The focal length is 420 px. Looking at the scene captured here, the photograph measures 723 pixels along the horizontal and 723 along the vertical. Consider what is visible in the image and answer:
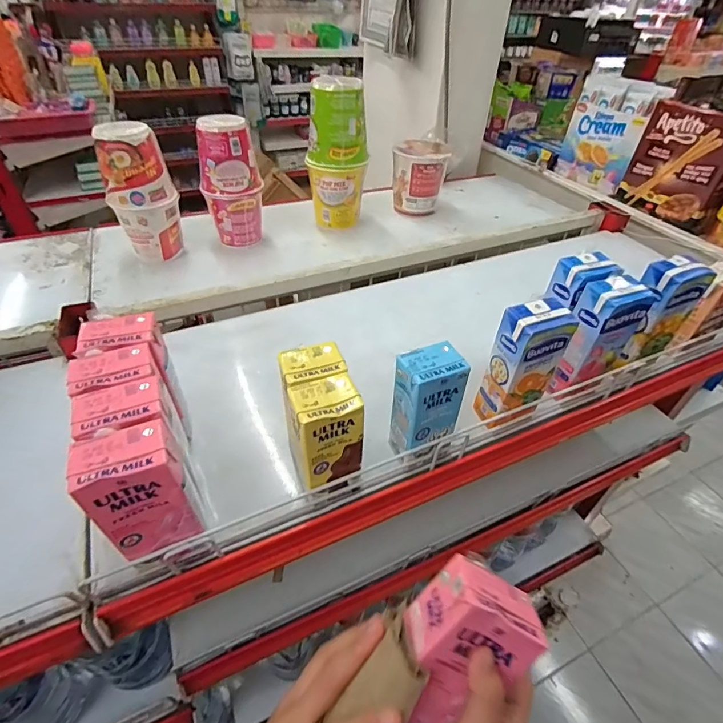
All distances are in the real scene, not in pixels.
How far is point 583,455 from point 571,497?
82 mm

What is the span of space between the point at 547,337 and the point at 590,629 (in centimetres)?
145.1

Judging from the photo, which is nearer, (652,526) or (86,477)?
(86,477)

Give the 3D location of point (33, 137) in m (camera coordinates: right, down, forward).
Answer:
(-0.980, -0.669, 1.257)

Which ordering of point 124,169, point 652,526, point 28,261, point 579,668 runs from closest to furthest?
1. point 124,169
2. point 28,261
3. point 579,668
4. point 652,526

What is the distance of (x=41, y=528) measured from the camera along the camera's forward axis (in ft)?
1.178

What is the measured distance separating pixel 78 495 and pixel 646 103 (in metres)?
1.058

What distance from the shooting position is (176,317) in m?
0.538

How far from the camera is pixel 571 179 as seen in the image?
955 millimetres

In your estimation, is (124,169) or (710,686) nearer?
(124,169)

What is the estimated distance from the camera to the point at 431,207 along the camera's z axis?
0.800 meters

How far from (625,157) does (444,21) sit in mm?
459

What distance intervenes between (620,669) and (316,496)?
147.6cm

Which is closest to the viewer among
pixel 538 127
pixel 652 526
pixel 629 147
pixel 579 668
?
pixel 629 147

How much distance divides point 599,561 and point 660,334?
1.410 meters

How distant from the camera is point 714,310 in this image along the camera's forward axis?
48.9 centimetres

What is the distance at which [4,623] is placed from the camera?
28.6cm

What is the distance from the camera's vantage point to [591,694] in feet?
4.079

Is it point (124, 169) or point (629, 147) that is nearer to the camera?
point (124, 169)

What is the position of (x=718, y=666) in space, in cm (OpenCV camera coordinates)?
(111.2, 95.2, 131.3)

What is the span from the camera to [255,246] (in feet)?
2.343

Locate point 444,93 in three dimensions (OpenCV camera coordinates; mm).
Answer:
(184, -592, 931)

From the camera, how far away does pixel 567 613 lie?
1.388 meters
